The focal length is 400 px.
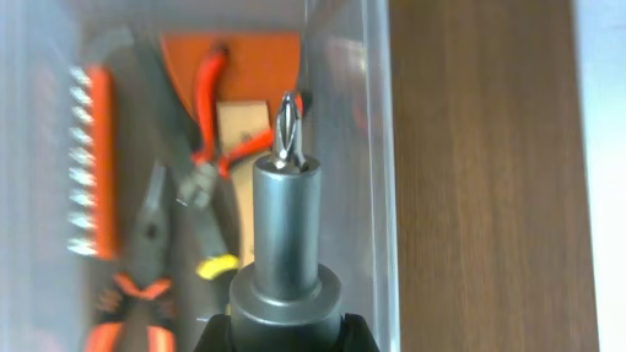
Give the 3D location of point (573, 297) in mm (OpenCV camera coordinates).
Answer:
(243, 114, 384)

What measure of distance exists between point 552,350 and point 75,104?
44.5 cm

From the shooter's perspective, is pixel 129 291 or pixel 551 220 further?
pixel 551 220

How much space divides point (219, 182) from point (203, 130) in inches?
1.41

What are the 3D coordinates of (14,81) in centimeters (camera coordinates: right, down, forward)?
(-19.1, -6.1, 24.2)

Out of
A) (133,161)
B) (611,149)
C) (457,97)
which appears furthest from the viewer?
(611,149)

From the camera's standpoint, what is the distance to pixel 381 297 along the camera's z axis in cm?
31.7

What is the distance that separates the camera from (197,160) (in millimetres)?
265

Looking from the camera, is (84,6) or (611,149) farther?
(611,149)

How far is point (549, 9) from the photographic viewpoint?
1.298ft

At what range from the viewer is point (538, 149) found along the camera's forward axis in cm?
38.1

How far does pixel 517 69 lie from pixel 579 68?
72 millimetres

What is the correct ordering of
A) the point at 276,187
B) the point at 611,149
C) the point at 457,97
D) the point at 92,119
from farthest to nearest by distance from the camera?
1. the point at 611,149
2. the point at 457,97
3. the point at 92,119
4. the point at 276,187

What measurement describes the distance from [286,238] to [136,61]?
0.806 feet

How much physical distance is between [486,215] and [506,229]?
0.025 metres

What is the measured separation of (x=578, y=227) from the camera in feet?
1.284

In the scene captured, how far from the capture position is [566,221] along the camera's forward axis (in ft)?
1.269

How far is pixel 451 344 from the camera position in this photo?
0.336m

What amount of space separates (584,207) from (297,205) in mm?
419

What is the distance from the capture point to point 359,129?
0.320 metres

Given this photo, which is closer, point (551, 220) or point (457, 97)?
point (457, 97)

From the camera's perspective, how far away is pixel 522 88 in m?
0.379

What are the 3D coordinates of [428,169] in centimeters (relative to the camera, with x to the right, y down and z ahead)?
(9.6, -0.5, 34.0)
